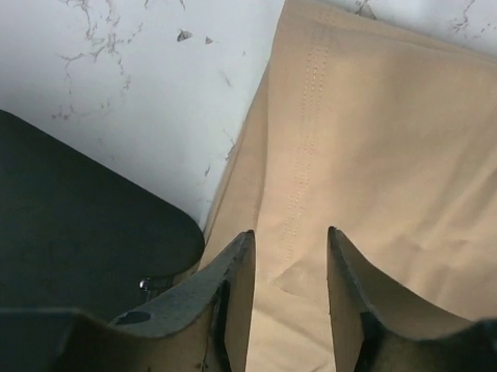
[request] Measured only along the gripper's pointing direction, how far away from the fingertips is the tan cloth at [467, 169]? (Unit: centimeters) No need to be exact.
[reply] 5 centimeters
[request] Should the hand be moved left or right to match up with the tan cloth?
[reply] Right
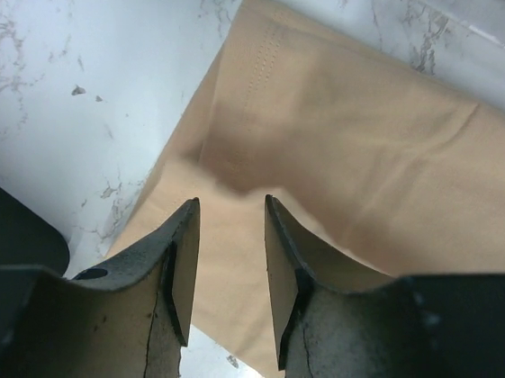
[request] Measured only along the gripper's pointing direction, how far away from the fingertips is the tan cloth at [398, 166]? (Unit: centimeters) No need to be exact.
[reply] 3 centimeters
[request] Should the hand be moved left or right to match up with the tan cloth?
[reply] Right
